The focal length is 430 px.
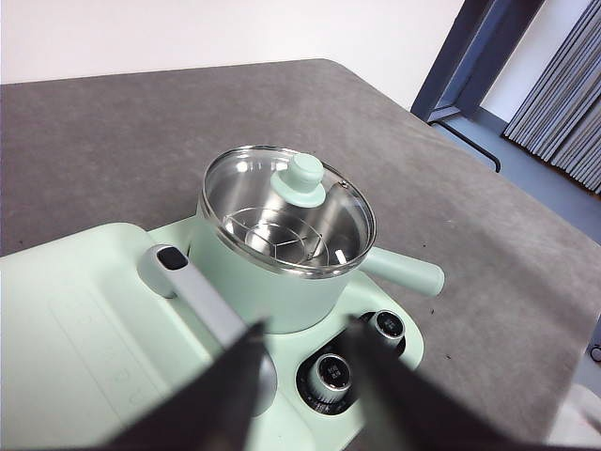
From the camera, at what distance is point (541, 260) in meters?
0.72

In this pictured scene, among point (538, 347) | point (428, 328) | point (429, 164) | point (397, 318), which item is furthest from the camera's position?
point (429, 164)

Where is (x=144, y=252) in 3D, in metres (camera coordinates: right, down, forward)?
(-0.135, 0.022, 0.352)

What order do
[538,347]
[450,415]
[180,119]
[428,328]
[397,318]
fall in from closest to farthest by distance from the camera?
[450,415] < [397,318] < [428,328] < [538,347] < [180,119]

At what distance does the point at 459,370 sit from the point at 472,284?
16.0 cm

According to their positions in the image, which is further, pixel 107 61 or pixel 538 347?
pixel 107 61

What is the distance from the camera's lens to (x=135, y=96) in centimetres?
67.8

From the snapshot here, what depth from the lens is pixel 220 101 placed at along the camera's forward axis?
757mm

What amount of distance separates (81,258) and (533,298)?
23.54 inches

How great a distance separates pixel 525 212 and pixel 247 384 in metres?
0.85

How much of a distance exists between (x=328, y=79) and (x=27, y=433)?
0.91 meters

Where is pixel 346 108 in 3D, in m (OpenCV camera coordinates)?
(0.084, -0.251, 0.910)

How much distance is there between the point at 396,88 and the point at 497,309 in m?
1.10

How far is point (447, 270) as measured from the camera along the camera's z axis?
616mm

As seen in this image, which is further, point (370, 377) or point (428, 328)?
point (428, 328)

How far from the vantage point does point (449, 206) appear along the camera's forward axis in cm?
74.9

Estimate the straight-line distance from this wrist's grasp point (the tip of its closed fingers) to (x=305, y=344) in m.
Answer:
0.27

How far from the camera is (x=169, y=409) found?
0.08 meters

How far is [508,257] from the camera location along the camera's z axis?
2.263 feet

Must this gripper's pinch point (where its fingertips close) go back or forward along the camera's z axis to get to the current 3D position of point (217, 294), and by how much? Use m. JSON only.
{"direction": "forward", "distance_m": 0.177}

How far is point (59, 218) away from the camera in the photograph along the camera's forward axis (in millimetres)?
459

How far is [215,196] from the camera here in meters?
0.36

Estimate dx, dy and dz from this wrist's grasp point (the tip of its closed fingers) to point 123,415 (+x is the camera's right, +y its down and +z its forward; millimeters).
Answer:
(-113, 86, 137)

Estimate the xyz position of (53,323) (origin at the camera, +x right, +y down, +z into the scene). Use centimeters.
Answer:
(-17.0, 6.5, 28.7)

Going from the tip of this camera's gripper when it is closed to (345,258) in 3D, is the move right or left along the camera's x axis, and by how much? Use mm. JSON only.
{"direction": "right", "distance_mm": 32}

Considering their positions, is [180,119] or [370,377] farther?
[180,119]

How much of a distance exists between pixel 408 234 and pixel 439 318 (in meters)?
0.15
